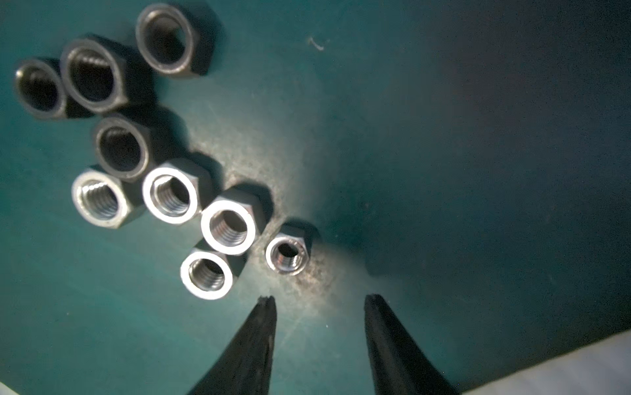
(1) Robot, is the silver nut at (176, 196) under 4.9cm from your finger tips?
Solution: no
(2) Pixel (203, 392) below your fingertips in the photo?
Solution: Yes.
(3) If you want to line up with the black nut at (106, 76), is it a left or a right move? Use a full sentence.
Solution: Relative to my fingers, the black nut at (106, 76) is on my left.
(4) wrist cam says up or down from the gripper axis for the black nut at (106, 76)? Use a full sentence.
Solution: In the wrist camera image, pointing straight at the black nut at (106, 76) requires the gripper to move up.
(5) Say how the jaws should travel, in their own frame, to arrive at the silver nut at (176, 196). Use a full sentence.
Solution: In the gripper's frame, the offset from the fingertips to the silver nut at (176, 196) is 6.7cm left, 4.2cm up and 2.6cm forward.
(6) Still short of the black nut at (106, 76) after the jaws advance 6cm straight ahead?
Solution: no
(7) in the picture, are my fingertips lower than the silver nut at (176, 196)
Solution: Yes.
